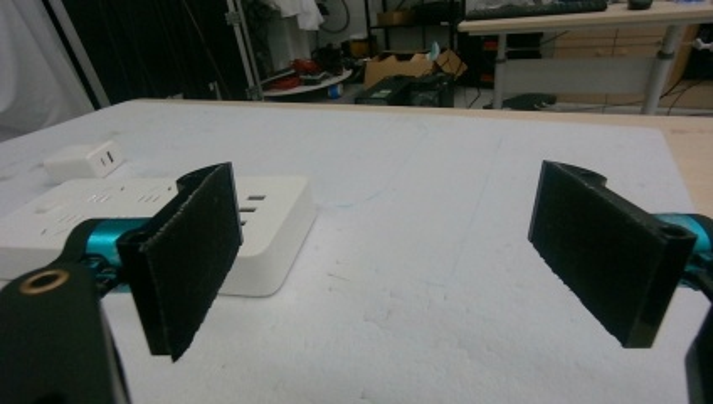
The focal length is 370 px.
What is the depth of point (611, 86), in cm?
151.0
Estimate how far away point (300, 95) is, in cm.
291.3
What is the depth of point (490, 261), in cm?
20.3
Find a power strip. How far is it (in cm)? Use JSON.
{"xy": [276, 204], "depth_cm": 22.5}
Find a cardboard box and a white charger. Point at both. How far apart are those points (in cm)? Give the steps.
Cardboard box: pixel (394, 63), depth ≈ 241.0 cm
White charger: pixel (79, 160), depth ≈ 35.4 cm
Gap across the image ≈ 101.7 cm
Depth gap = 241.0 - 35.4 = 205.6 cm
Distance = √(gap across the image² + depth gap²) = √(101.7² + 205.6²) = 229.4 cm
